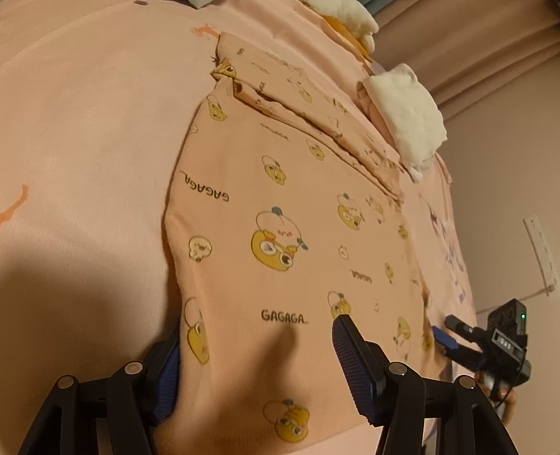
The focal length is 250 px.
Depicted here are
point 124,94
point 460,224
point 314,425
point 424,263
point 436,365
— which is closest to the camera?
point 314,425

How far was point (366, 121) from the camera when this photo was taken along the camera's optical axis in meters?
0.557

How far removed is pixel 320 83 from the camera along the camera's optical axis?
0.458m

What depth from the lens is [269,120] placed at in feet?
0.794

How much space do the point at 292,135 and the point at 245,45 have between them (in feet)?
0.633

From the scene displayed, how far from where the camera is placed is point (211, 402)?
0.092 metres

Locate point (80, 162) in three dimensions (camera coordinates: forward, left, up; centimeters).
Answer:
(10.4, 10.7, 3.9)

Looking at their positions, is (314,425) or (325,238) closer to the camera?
(314,425)

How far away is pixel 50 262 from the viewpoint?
0.076 metres

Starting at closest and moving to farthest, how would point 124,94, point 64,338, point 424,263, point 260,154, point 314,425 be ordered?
point 64,338
point 314,425
point 124,94
point 260,154
point 424,263

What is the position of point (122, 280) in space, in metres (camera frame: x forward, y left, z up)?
(0.097, 0.071, -0.022)

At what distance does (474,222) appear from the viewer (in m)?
1.093

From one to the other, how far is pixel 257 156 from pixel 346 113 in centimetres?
32.4

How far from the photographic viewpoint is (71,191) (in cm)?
9.5

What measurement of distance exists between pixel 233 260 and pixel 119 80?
0.545ft

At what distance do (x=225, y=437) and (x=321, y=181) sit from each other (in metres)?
0.229

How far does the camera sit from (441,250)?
55.7 centimetres

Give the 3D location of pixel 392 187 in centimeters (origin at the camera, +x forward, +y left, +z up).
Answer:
(40.8, -19.4, 7.2)

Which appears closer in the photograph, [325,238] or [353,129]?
[325,238]

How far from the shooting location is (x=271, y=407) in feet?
0.342

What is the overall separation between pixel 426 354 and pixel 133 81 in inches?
17.07

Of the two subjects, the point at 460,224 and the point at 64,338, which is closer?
the point at 64,338

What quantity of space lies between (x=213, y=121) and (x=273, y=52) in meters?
0.312
